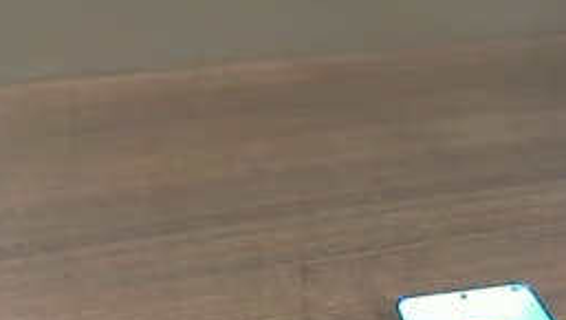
1. Which is closer: the surface at <445, 296>, the surface at <553, 18>?
the surface at <445, 296>
2. Which is closer: the surface at <203, 193>, the surface at <73, 305>?
the surface at <73, 305>
3. Which is closer: the surface at <177, 107>, the surface at <331, 252>?
the surface at <331, 252>
4. What is the distance between the camera and the surface at <252, 186>, in cm?
45.1 centimetres
5. How far from the surface at <553, 18> is the surface at <445, 296>, in cm?
40.2 centimetres
